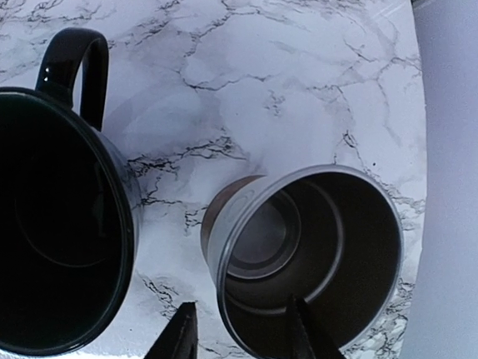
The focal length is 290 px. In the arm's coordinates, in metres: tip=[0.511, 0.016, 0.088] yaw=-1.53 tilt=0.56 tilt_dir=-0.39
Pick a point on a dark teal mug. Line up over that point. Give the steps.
Dark teal mug: at (59, 208)
Spot straight below the gripper: (206, 258)
Error right in the image ~ -0.087 m
Error up in the image ~ 0.031 m
Image right, in the arm's axes = (cos(yaw), sin(yaw)) = (cos(-1.53), sin(-1.53)) = (0.041, -0.999)
Image up, in the arm's axes = (-sin(yaw), cos(yaw)) = (0.999, 0.041)
Move = error right * image right + error up * image up = -0.087 * (0.041, -0.999) + 0.031 * (0.999, 0.041) = (0.027, 0.088) m
Target = tip + move = (0.511, 0.016) + (0.027, 0.088) = (0.538, 0.104) m
Length of the move = sqrt(0.027**2 + 0.088**2) = 0.092 m
Lined up already (within 0.02 m)? 0.092 >= 0.02, so no
